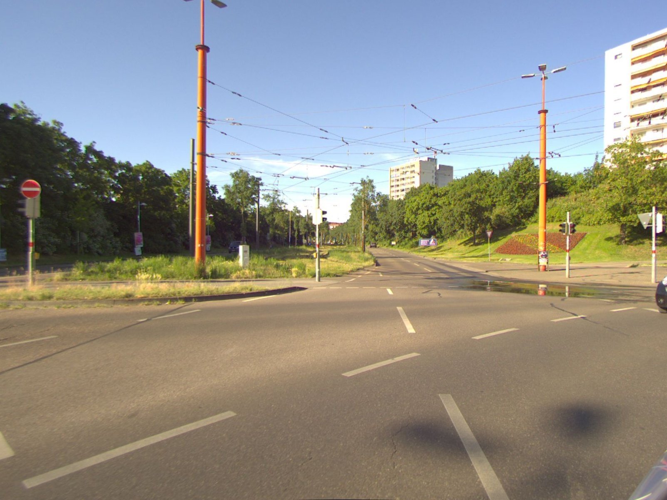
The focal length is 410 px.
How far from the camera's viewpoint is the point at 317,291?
12.8 metres

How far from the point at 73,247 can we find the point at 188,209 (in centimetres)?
3573

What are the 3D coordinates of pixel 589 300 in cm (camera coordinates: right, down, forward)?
(740, 140, 1170)

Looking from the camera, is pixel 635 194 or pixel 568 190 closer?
pixel 635 194

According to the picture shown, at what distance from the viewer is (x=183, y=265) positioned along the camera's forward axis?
2208cm

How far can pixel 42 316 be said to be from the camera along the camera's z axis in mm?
8209

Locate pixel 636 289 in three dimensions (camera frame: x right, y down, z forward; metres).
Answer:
(11.13, 1.40, 14.82)

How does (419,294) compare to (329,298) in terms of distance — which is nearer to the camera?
(329,298)

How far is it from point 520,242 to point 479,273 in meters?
31.9

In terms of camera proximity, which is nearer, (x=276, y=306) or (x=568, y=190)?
(x=276, y=306)

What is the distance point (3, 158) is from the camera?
31.4 m

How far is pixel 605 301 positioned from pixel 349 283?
27.6 feet

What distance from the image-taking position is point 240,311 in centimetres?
888

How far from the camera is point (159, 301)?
10.1 m

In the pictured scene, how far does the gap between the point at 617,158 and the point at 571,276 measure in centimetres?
2821

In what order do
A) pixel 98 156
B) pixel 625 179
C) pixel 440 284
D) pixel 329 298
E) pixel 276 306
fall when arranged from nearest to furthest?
pixel 276 306 → pixel 329 298 → pixel 440 284 → pixel 625 179 → pixel 98 156

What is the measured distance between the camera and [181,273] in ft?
60.4

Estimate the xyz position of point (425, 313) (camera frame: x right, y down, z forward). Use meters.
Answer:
(1.98, 1.31, 8.86)

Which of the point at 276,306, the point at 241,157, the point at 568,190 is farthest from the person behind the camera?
the point at 568,190

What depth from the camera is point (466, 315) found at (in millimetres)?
8689

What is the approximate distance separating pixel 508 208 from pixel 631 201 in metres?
17.8

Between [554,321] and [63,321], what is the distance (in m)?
9.36

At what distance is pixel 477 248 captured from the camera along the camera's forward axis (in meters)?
53.9
